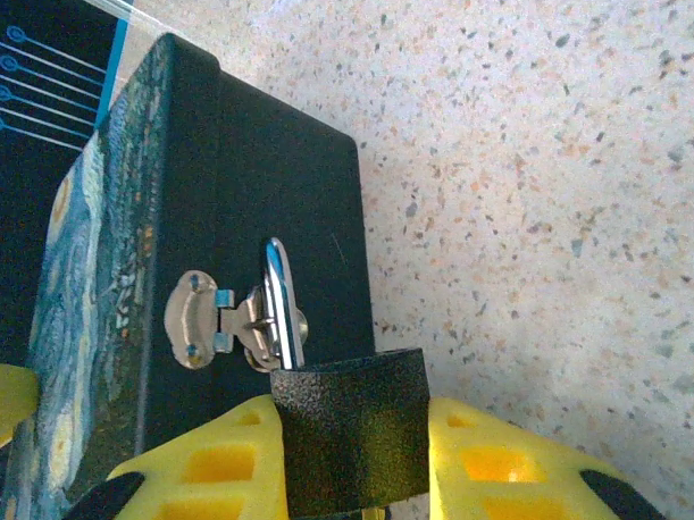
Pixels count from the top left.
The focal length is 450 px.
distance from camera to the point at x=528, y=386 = 107 mm
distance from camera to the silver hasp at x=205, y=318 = 105 mm
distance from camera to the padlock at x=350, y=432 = 82 mm
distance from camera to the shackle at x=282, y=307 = 102 mm
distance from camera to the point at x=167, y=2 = 407 mm
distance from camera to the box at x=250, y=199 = 128 mm
